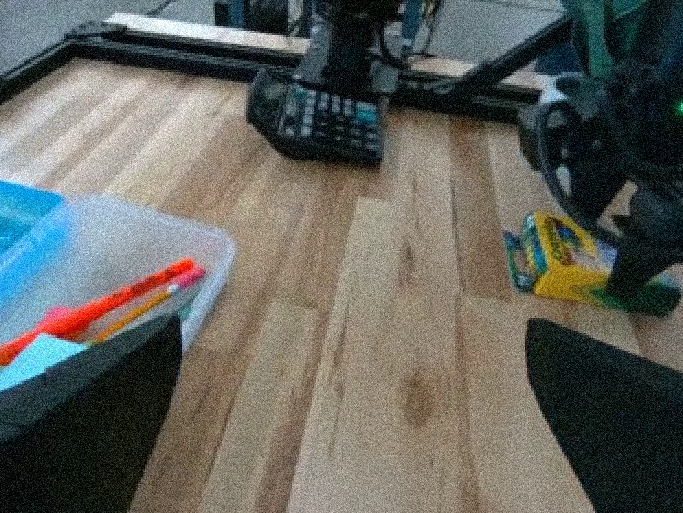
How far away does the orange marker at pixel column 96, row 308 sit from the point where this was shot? 287 millimeters
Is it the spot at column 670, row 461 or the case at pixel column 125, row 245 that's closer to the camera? the spot at column 670, row 461
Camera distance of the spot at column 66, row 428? 62 millimeters
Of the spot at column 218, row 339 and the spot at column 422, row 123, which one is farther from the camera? the spot at column 422, row 123
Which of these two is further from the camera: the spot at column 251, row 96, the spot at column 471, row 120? the spot at column 471, row 120
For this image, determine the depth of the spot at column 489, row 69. 550 millimeters
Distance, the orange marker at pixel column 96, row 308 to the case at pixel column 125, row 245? 69 millimeters
